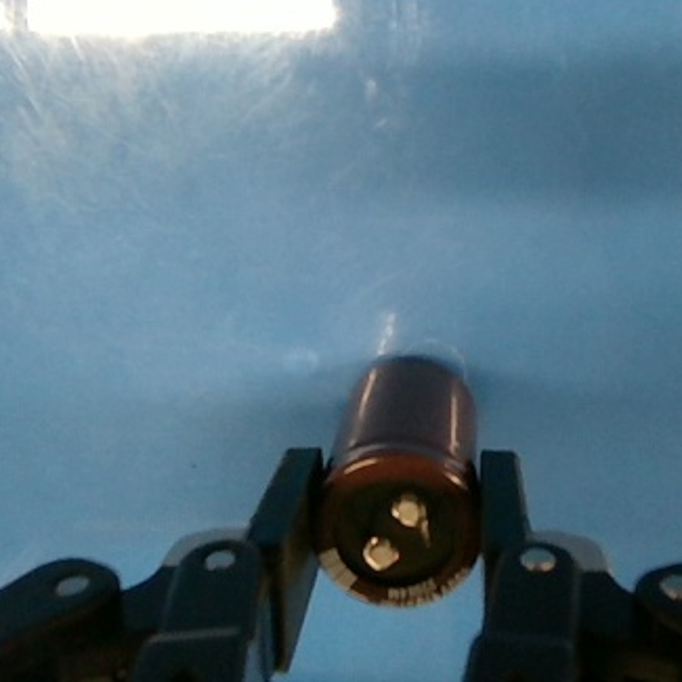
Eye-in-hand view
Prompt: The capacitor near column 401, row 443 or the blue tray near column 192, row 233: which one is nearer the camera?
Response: The capacitor

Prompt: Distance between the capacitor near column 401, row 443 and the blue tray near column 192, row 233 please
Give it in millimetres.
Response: 70 millimetres

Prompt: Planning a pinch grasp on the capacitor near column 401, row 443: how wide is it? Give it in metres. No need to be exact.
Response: 0.03 metres

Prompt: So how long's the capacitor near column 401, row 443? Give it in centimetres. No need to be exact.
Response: 5 centimetres

